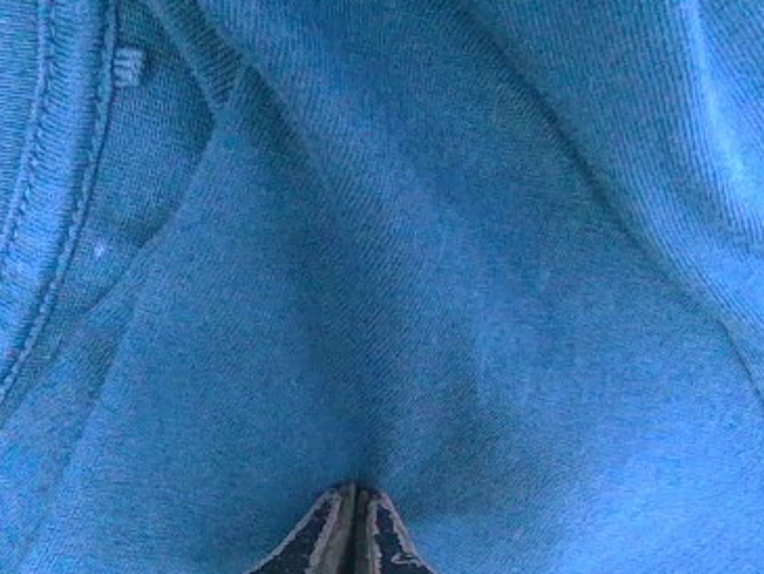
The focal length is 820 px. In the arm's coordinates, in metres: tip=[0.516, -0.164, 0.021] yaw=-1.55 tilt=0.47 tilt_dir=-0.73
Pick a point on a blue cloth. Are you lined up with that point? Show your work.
Blue cloth: pixel (559, 225)
Where the gripper would land: (352, 503)
Offset right in the image ~ 0.035 m
Offset up in the image ~ 0.050 m
Image right, in the arm's axes = (cos(yaw), sin(yaw)) = (cos(-1.55), sin(-1.55)) = (0.021, -1.000)
Image up, in the arm's axes = (-sin(yaw), cos(yaw)) = (1.000, 0.021)
Move = offset right * image right + offset up * image up = 0.035 * (0.021, -1.000) + 0.050 * (1.000, 0.021) = (0.051, -0.034) m
Goal = tip + move = (0.516, -0.164) + (0.051, -0.034) = (0.567, -0.198) m
Length of the move = sqrt(0.051**2 + (-0.034)**2) = 0.061 m
Lined up (within 0.02 m)? 0.061 >= 0.02, so no
